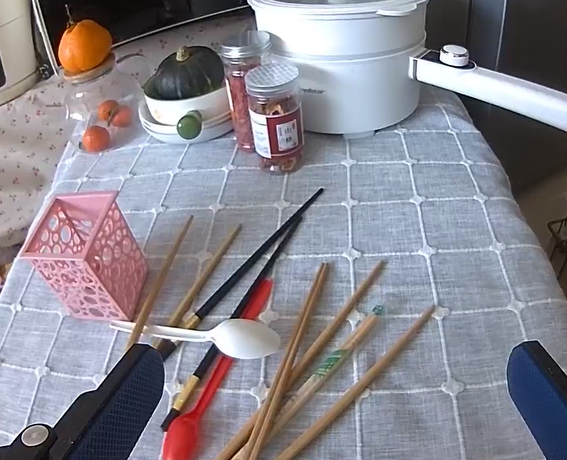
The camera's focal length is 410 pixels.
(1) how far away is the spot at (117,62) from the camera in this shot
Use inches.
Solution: 21.9 inches.
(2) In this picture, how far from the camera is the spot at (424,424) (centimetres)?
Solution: 25.8 centimetres.
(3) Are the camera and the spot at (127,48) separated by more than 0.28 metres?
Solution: Yes.
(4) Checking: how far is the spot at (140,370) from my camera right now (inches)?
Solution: 3.8 inches.
